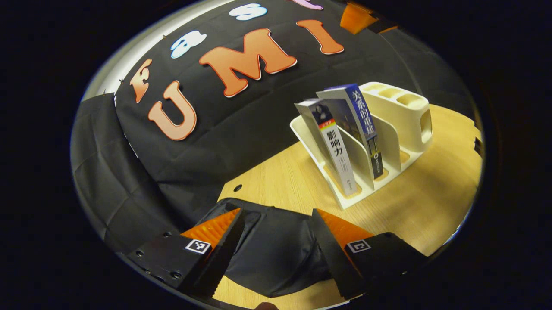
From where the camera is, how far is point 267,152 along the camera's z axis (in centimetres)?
57.5

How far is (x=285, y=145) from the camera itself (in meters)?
0.57

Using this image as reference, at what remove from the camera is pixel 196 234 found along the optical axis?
78 mm

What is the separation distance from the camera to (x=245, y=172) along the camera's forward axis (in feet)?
1.96

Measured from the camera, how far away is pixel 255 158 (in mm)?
577

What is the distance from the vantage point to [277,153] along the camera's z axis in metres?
0.58

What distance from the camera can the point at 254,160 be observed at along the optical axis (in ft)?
1.91

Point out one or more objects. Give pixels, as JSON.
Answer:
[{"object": "bench", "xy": [431, 207]}]

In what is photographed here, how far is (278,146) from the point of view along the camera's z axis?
22.53 inches
